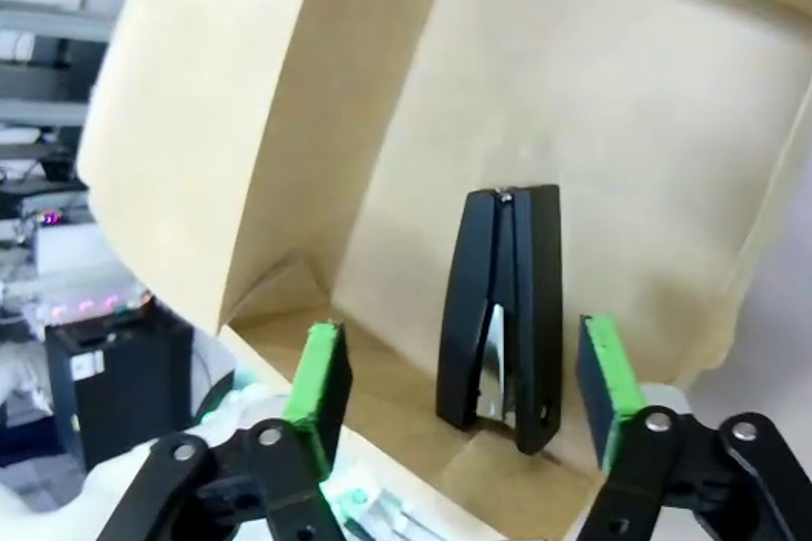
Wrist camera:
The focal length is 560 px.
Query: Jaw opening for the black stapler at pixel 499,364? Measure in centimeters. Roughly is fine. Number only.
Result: 5
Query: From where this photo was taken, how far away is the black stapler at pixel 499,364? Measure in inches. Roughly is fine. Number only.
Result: 10
